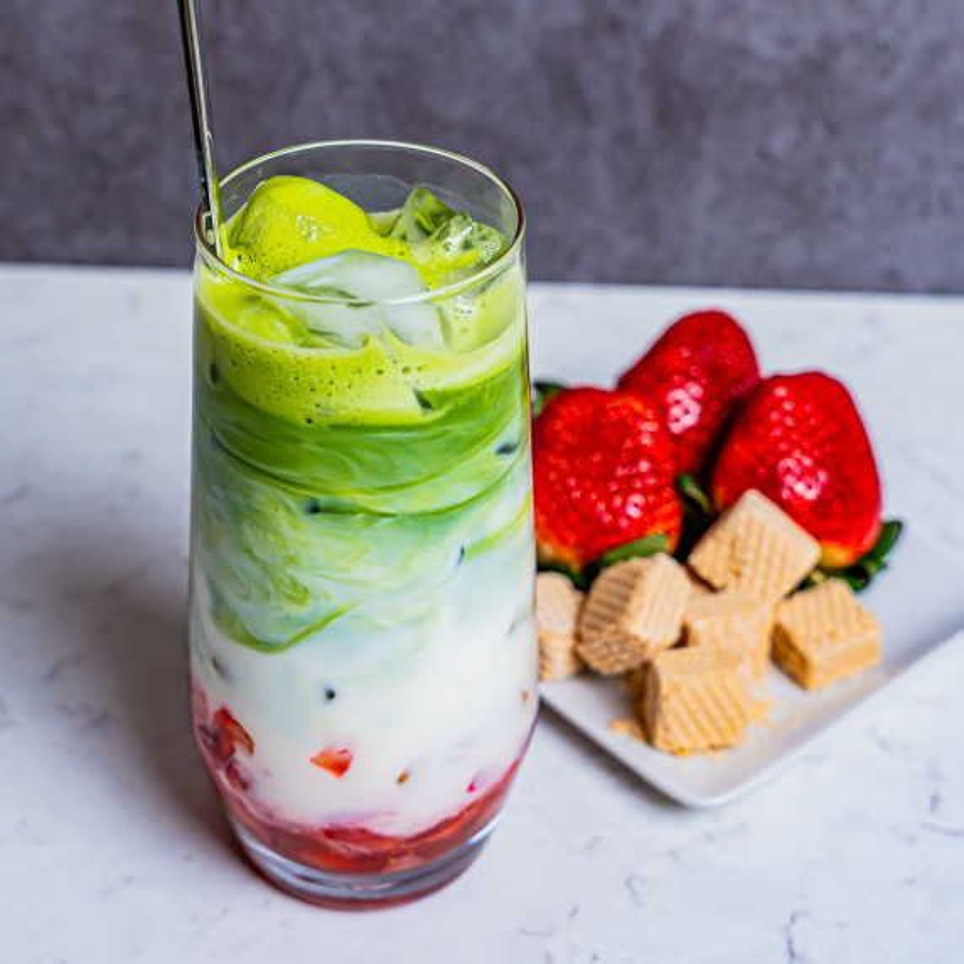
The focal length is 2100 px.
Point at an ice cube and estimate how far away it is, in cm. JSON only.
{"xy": [366, 292], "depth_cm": 35.9}
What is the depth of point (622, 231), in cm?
68.6
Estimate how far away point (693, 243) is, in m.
0.690
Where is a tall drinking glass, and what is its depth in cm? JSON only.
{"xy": [366, 546], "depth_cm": 37.5}
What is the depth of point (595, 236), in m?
0.688
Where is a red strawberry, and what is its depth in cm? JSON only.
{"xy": [806, 462], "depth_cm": 52.7}
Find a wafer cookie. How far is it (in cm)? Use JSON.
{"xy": [755, 550], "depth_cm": 49.9}
